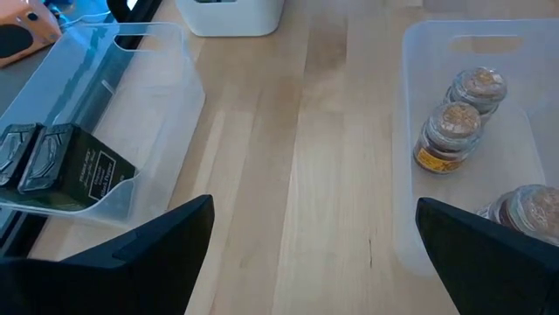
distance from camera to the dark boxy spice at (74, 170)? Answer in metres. approximately 0.214 metres
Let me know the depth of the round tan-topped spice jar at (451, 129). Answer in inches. approximately 8.0 inches
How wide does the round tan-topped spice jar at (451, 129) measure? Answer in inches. approximately 1.6 inches
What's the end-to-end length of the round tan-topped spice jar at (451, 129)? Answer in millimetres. approximately 62 millimetres
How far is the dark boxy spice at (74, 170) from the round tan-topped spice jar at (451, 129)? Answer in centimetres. approximately 28.3 centimetres
